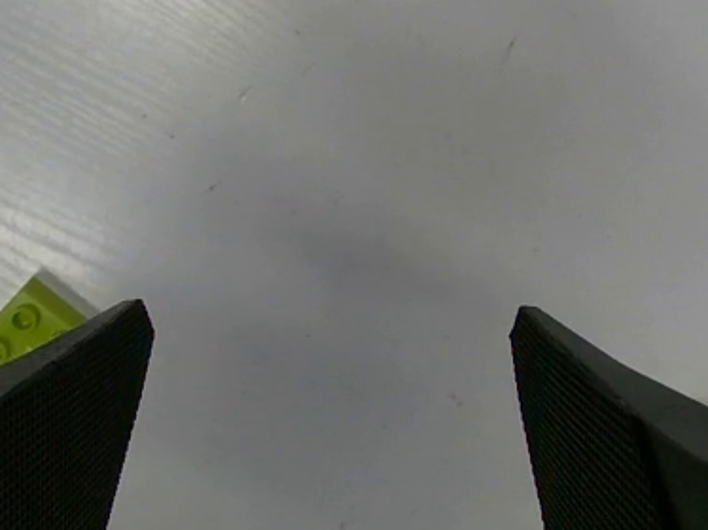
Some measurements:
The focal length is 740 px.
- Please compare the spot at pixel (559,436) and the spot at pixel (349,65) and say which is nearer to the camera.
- the spot at pixel (559,436)
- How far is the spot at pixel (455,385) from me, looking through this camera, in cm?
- 33 centimeters
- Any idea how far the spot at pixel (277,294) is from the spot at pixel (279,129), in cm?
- 7 centimeters
